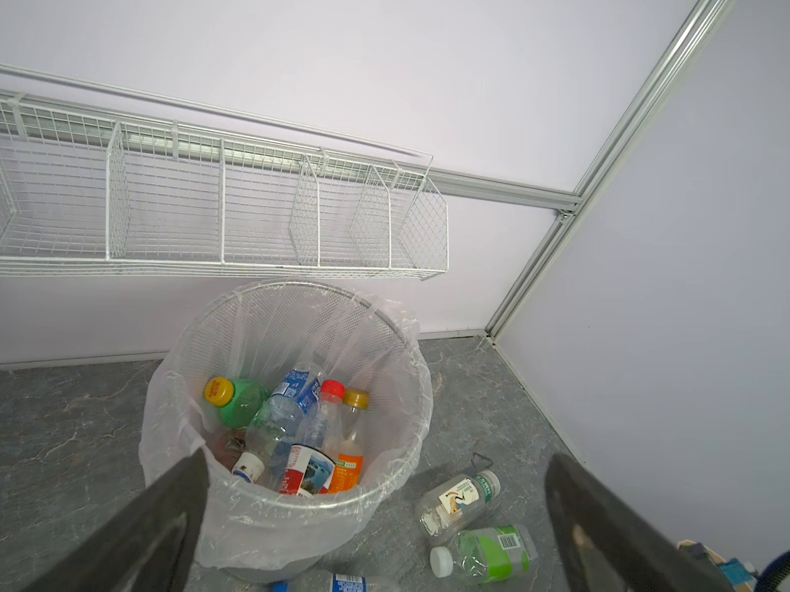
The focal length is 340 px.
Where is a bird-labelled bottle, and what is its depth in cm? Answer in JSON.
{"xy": [455, 504], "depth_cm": 52.8}
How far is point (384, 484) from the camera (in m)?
0.292
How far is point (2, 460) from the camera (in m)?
0.454
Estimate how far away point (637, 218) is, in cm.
70.3
